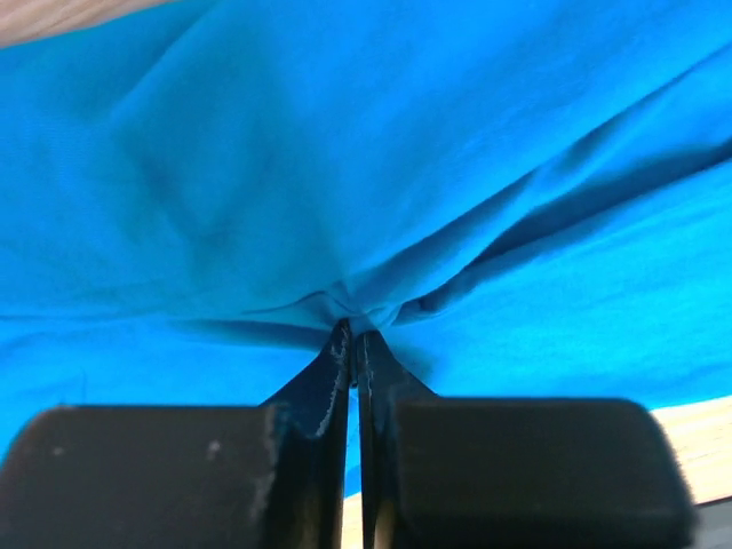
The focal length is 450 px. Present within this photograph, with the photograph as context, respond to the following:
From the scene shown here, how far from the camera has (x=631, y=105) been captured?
11.4 cm

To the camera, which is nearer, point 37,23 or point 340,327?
point 37,23

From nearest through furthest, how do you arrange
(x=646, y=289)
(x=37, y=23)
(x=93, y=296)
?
(x=37, y=23) → (x=93, y=296) → (x=646, y=289)

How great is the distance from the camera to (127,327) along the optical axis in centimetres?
14.1

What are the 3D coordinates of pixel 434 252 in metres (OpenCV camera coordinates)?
(0.020, -0.007, 0.132)

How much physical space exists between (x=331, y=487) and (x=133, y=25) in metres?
0.101

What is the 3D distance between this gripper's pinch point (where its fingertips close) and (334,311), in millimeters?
12

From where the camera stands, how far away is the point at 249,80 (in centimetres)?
10.4

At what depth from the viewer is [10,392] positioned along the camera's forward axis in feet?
0.502

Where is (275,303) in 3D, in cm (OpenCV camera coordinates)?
(-2.8, 0.8, 13.8)

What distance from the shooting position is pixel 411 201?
12.3 cm

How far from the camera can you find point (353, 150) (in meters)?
0.116

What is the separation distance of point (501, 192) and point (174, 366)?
121mm

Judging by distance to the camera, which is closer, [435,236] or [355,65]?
[355,65]

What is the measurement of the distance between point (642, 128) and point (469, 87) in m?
0.050

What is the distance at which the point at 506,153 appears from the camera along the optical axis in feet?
0.381

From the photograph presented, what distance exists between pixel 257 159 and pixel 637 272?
126 mm

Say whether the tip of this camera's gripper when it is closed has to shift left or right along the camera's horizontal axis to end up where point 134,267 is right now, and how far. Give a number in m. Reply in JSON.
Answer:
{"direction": "left", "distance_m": 0.063}

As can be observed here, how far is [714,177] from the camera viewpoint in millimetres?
128

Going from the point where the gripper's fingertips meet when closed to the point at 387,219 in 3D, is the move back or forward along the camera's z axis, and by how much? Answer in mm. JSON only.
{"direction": "back", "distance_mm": 24}

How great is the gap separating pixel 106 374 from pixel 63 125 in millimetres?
86

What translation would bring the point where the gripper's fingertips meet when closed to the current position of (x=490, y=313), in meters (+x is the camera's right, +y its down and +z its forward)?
(0.045, -0.006, 0.003)

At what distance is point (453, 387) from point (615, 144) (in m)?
0.101

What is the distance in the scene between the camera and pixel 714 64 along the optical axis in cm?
11.0

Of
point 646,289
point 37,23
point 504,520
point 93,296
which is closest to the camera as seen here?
point 504,520

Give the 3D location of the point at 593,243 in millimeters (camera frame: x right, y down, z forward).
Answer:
(69, -10, 137)

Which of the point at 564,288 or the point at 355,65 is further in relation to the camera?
the point at 564,288
